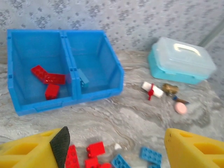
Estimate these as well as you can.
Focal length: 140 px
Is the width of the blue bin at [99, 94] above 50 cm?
nope

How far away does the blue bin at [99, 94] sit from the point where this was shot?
about 43.0 cm

